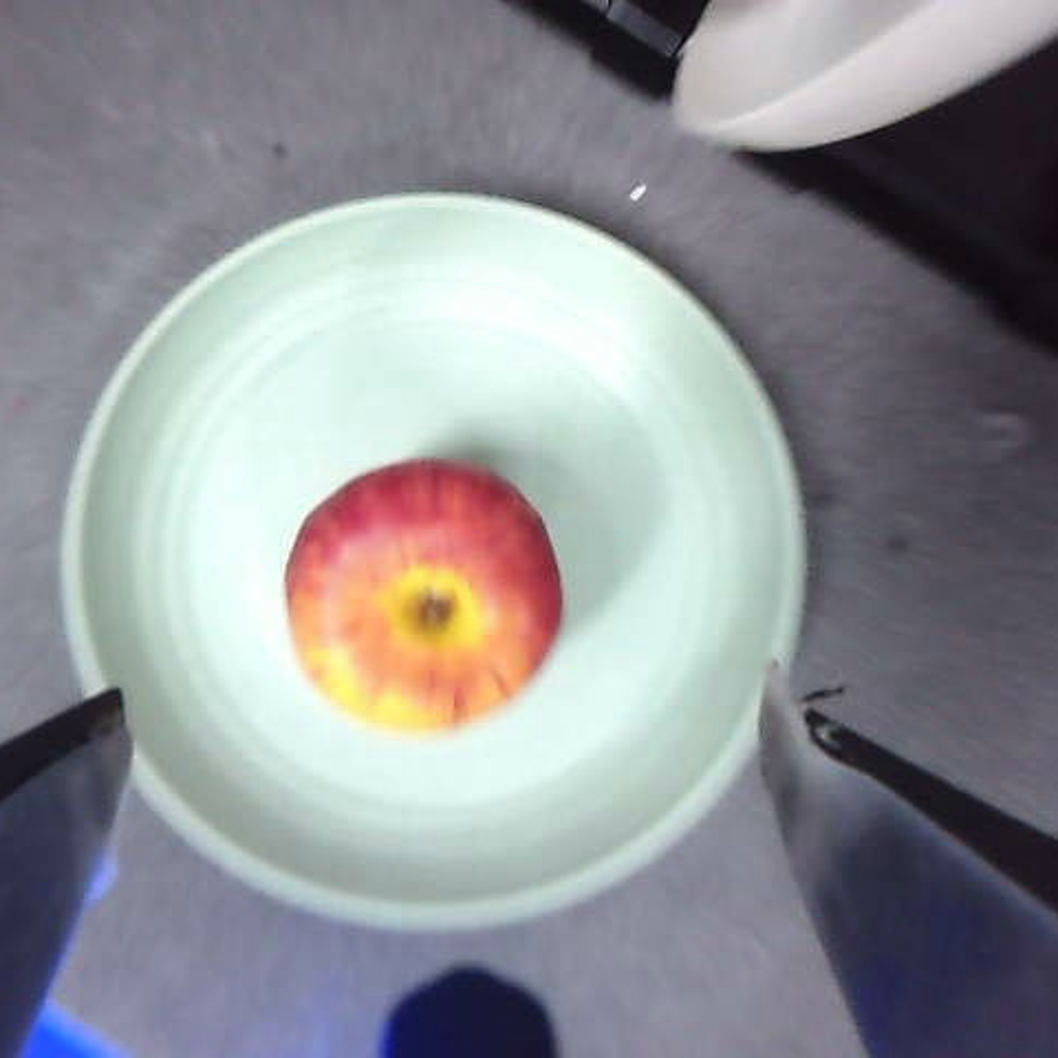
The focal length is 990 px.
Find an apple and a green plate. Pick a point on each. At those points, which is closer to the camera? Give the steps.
Apple: pixel (426, 591), depth ≈ 22.9 cm
Green plate: pixel (241, 375), depth ≈ 29.3 cm
Depths: 22.9 < 29.3
Closer to the camera: apple
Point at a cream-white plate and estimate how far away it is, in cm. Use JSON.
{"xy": [856, 54], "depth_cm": 16.9}
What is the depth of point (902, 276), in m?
0.296
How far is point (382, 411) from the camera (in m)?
0.298
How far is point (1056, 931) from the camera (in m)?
0.080
